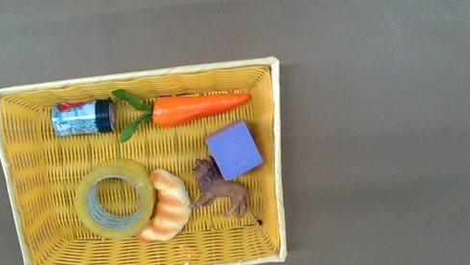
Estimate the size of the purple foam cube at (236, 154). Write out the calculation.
Actual size ~ 6.5 cm
Edge pixels: (223, 128), (245, 171)
Apparent size = sqrt((245 - 223)**2 + (171 - 128)**2) = 48 px
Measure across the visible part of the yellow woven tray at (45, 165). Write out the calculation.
Actual size ~ 38.5 cm
Edge pixels: (7, 188), (280, 160)
Apparent size = sqrt((280 - 7)**2 + (188 - 160)**2) = 274 px
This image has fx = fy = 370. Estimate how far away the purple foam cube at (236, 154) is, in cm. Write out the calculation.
Distance from the camera = focal length * actual size / apparent size = 370 * 6.5 / 48 = 50.1 cm
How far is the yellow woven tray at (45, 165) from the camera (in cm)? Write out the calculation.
Distance from the camera = focal length * actual size / apparent size = 370 * 38.5 / 274 = 52.0 cm
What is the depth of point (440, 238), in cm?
60.1
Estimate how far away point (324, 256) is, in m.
0.607
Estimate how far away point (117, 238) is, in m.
0.546
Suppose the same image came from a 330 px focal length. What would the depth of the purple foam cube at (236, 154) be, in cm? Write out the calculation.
Distance from the camera = focal length * actual size / apparent size = 330 * 6.5 / 48 = 44.7 cm
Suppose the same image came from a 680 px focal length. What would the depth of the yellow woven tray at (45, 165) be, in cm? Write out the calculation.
Distance from the camera = focal length * actual size / apparent size = 680 * 38.5 / 274 = 95.5 cm
